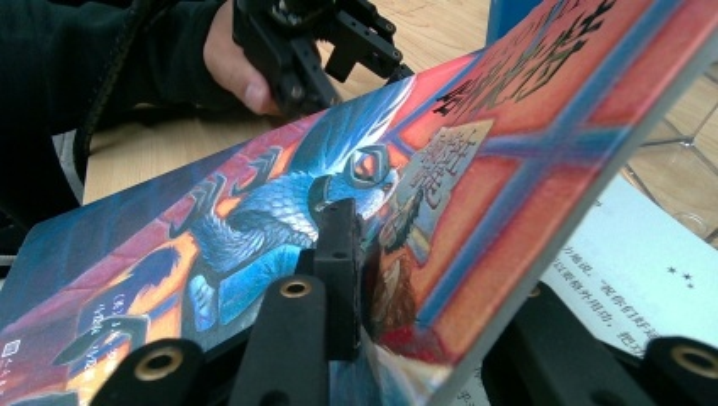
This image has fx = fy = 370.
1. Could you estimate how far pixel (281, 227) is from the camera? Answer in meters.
0.136
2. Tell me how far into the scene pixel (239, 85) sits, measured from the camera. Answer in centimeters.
25.4
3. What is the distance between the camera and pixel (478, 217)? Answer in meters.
0.064
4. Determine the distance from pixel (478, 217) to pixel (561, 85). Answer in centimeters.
2.6
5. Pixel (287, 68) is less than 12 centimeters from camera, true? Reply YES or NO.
NO.
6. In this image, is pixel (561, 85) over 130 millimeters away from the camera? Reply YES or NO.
NO.
